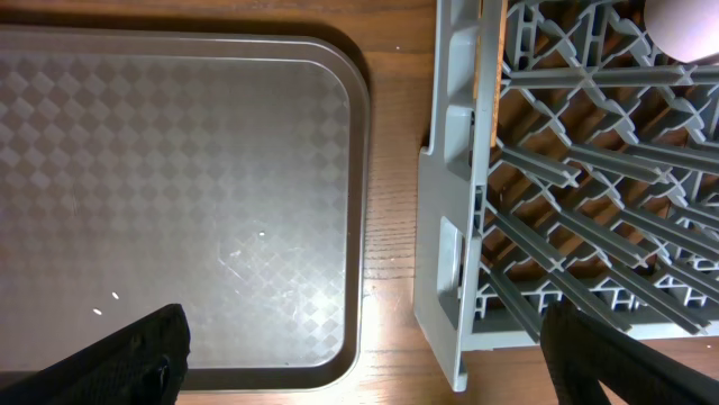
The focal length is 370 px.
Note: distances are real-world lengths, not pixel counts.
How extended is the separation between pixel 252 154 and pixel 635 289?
1.062ft

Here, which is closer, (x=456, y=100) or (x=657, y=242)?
(x=456, y=100)

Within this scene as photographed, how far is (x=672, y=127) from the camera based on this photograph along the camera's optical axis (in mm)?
269

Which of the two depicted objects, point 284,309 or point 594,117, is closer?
point 594,117

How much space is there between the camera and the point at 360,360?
34.9 centimetres

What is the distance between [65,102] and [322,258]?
0.736ft

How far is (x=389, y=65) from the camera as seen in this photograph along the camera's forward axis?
0.269 metres

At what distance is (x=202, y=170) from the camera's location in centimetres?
28.3

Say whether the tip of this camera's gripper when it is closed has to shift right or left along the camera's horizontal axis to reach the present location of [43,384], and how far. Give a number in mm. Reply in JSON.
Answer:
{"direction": "left", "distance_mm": 49}

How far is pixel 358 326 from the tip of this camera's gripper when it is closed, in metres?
0.248

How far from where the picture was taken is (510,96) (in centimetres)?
26.9

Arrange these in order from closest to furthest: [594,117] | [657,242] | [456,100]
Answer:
[456,100] → [594,117] → [657,242]

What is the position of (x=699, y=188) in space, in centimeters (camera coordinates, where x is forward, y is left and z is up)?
(29.3, -27.8, 1.0)

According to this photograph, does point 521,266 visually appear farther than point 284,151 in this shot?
Yes

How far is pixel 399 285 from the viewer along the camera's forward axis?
32.8 centimetres

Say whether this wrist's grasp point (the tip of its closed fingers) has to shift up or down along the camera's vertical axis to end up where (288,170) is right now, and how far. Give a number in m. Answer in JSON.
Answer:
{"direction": "up", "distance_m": 0.059}

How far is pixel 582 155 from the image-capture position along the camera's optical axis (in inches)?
10.45

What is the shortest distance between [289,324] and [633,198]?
12.31 inches

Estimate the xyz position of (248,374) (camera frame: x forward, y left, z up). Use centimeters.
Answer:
(34.4, 10.2, -16.4)

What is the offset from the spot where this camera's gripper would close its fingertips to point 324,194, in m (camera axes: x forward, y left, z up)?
(0.200, 0.026, 0.040)

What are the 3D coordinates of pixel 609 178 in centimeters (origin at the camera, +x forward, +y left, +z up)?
(27.8, -19.5, 1.7)

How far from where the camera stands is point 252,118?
0.897 ft

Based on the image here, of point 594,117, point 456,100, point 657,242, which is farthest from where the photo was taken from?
point 657,242

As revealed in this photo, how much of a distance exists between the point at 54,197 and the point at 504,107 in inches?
13.99

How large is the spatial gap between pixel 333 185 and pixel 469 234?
12.6 cm

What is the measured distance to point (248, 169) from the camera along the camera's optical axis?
11.22 inches

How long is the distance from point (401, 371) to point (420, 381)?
0.94 inches
